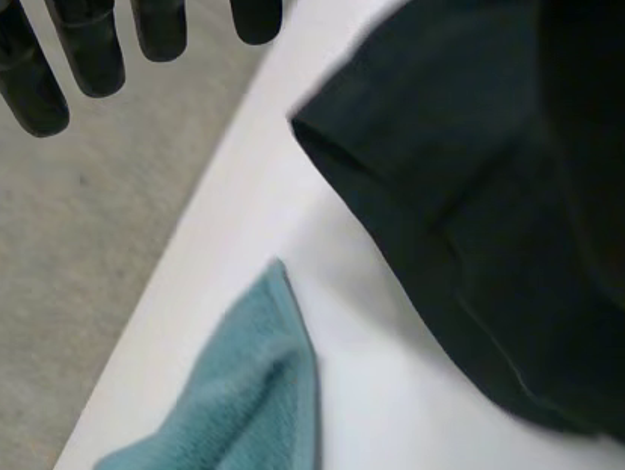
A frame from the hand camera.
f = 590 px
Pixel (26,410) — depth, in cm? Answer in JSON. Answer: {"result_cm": 56.8}
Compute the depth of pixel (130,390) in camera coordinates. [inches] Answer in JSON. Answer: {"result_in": 19.1}
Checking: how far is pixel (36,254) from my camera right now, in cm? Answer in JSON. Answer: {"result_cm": 54.1}
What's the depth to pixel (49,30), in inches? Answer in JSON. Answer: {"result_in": 19.8}
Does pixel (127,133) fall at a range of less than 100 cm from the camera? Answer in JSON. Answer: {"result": true}
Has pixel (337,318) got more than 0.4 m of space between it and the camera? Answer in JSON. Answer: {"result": false}
